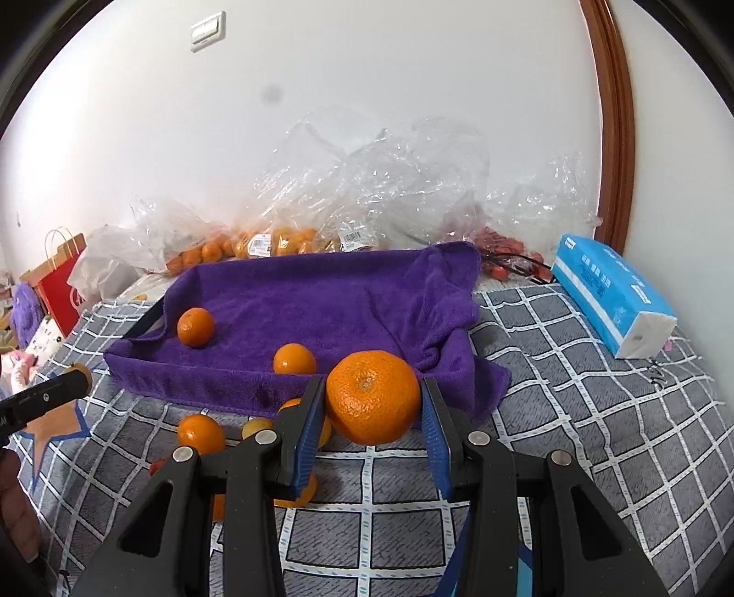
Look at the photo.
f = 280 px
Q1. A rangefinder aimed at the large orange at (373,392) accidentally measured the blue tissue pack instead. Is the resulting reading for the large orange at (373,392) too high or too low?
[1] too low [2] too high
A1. 2

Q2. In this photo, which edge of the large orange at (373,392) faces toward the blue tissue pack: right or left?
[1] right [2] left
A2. 1

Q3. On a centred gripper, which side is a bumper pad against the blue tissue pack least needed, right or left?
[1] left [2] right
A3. 1

